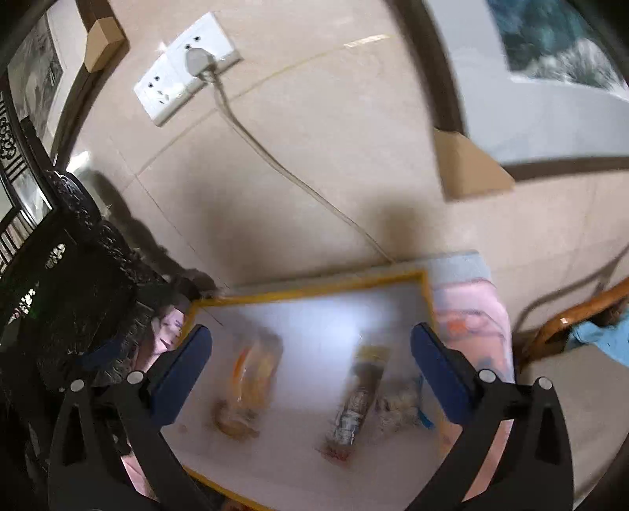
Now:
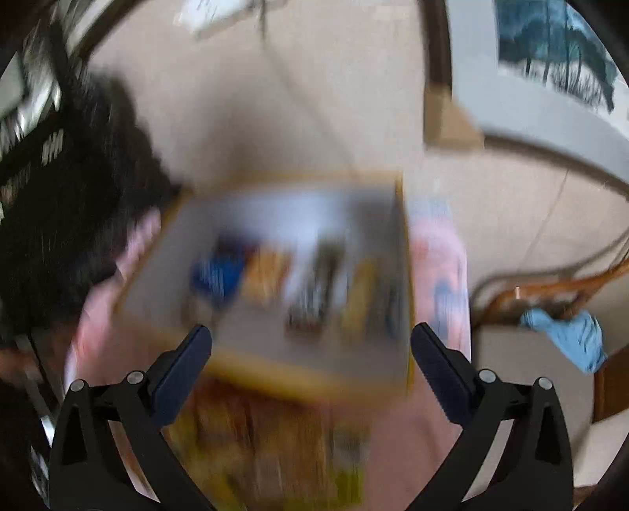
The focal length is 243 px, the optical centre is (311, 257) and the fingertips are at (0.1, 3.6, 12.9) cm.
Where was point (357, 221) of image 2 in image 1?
[391, 312]
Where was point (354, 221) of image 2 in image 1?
[388, 313]
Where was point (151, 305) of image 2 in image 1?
[183, 419]
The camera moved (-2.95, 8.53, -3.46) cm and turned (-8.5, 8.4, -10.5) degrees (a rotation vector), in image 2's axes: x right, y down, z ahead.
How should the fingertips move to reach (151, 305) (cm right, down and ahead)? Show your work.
In image 1: (183, 419)
Lens distortion: too large to triangulate
Depth by eye ≈ 27.5 cm
Right of the camera ≈ -21.8 cm
Down from the camera ≈ 6.5 cm
Offset = (right, down, depth) - fingertips = (-21.8, 6.5, 27.5) - (0.1, 3.6, 12.9) = (-21.9, 2.9, 14.6) cm
Between the fingers? no
